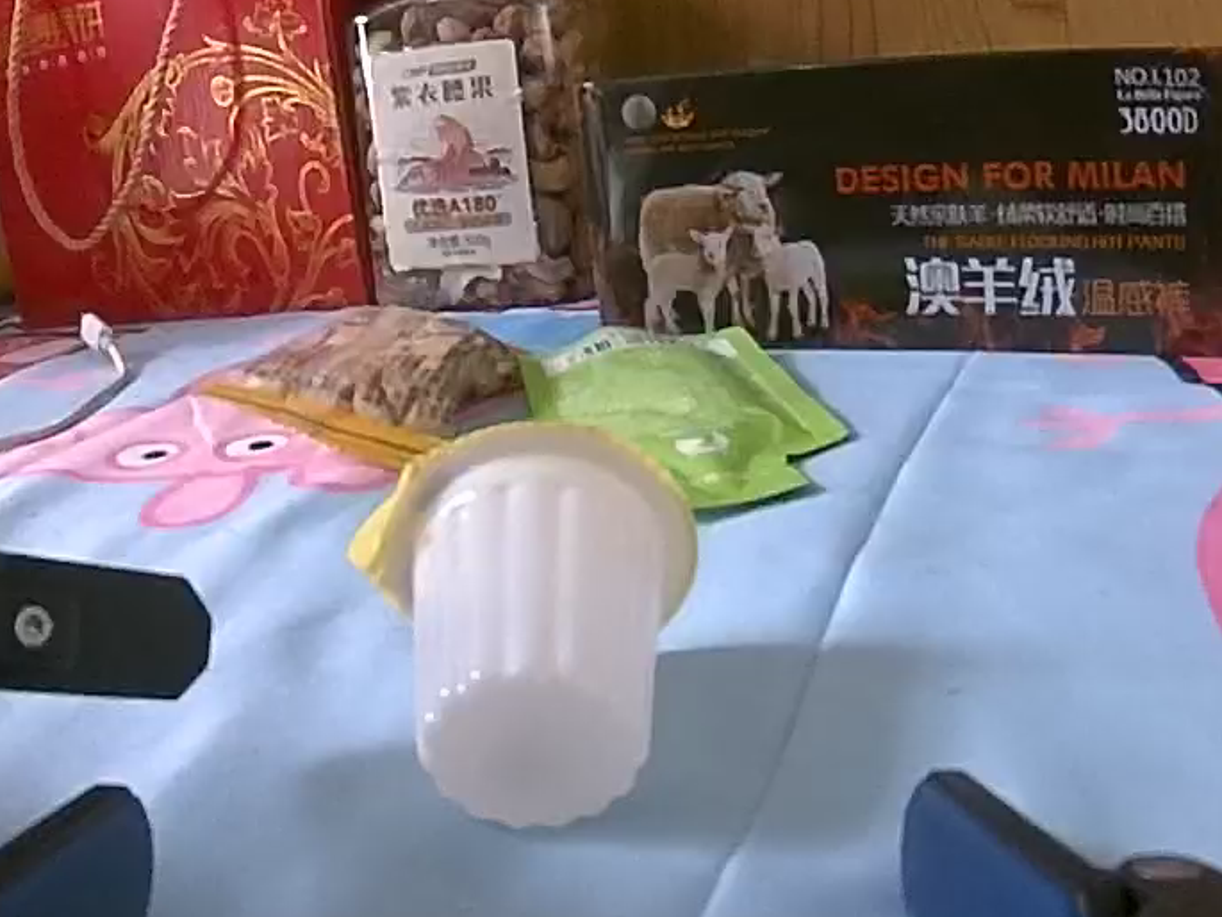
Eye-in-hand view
Query: If the photo is rotated 90 degrees clockwise, which ends up farther right: the green pouch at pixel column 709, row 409 or the white cup?
A. the white cup
B. the green pouch
Result: B
Query: Scanning this photo from bottom to top, which of the white cup or the green pouch do you reach last?
A. the green pouch
B. the white cup
Result: A
